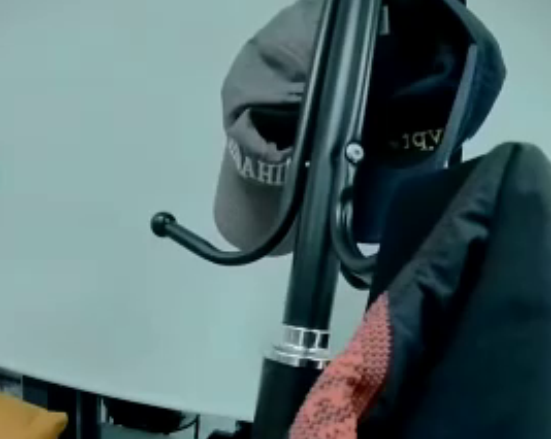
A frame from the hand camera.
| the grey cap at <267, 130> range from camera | 10.3 inches |
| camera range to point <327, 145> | 8.0 inches |
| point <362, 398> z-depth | 2.8 inches |
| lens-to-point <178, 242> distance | 9.7 inches |
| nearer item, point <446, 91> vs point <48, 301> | point <446, 91> |
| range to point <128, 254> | 22.6 inches |
